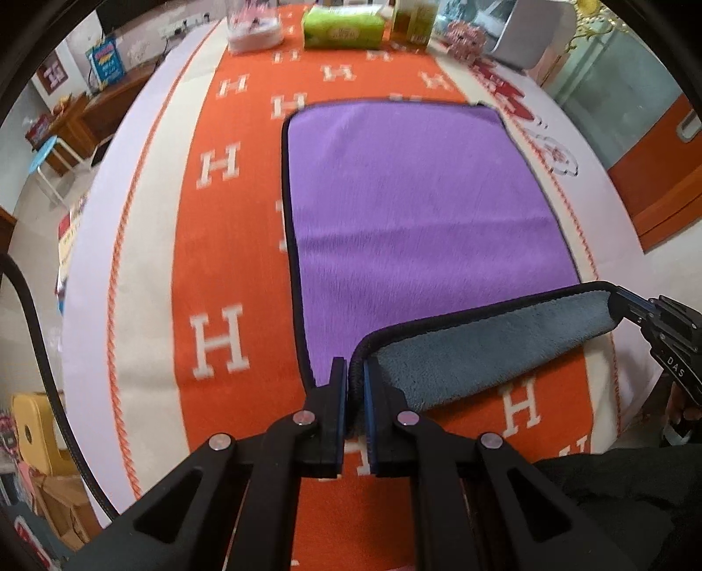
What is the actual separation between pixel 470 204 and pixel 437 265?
79 millimetres

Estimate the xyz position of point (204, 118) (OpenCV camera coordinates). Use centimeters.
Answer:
(-18.1, -22.4, 24.5)

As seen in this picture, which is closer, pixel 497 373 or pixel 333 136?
pixel 497 373

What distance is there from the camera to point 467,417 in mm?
178

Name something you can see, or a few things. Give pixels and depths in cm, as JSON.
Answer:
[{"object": "orange H-patterned tablecloth", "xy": [219, 245], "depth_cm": 20.1}, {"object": "purple towel", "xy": [417, 206], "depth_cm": 21.8}]

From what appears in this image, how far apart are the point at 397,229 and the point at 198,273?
0.164 m

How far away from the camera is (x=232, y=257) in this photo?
19.8 cm

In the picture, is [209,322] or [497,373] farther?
[209,322]

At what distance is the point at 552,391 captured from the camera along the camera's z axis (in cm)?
18.7

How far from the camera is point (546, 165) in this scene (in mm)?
272

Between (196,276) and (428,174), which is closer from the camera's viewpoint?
(196,276)

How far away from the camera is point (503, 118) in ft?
0.951

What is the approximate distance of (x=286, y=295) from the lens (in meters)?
0.194

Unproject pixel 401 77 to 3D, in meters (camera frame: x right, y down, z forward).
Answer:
(0.076, -0.324, 0.293)

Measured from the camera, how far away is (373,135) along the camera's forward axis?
0.238 metres

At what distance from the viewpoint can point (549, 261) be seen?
21.8 centimetres

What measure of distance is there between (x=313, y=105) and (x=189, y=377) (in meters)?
0.302

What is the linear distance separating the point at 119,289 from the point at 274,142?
8.22 inches
